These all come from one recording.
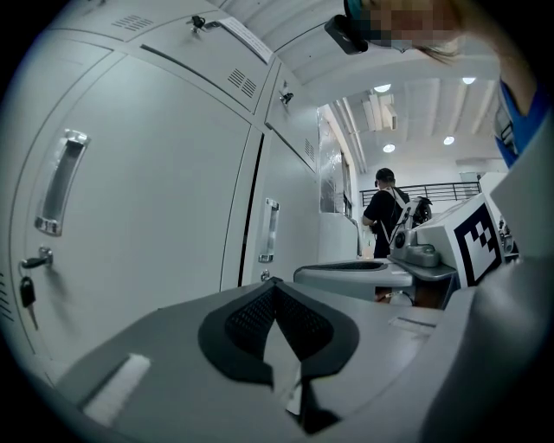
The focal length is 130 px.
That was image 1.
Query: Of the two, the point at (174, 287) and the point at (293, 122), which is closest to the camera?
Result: the point at (174, 287)
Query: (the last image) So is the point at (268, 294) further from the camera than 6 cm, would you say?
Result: yes
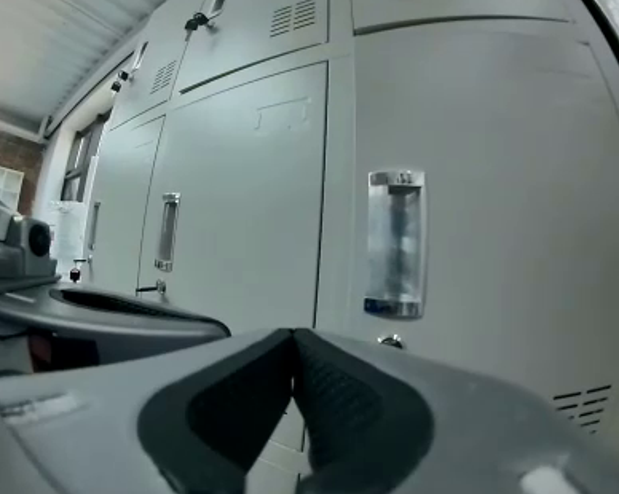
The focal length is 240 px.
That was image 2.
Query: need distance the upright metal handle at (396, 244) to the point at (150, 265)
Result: roughly 32.9 cm
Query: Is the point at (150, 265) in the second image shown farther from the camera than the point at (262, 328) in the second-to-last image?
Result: yes
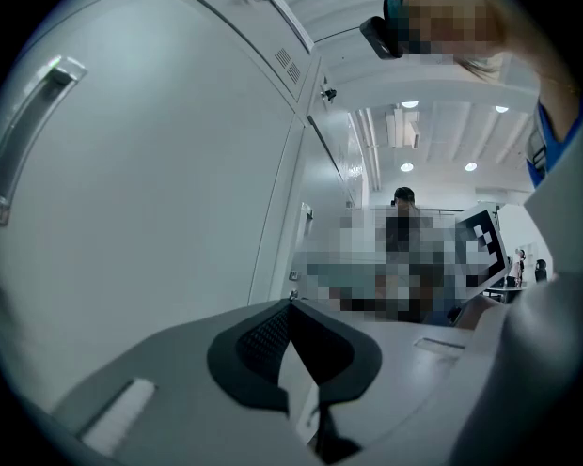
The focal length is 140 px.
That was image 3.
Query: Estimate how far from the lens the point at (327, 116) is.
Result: roughly 30.2 cm
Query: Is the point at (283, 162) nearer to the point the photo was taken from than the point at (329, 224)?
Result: yes
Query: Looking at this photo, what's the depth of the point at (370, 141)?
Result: roughly 381.7 cm
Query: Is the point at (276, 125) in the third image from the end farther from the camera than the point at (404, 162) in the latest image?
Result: no
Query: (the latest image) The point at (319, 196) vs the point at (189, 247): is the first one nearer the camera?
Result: no
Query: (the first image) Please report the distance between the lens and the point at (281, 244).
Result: roughly 27.6 cm
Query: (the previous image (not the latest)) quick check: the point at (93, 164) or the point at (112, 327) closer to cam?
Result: the point at (112, 327)
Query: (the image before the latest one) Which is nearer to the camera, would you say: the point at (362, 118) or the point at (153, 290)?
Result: the point at (362, 118)
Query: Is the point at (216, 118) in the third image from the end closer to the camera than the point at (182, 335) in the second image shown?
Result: no
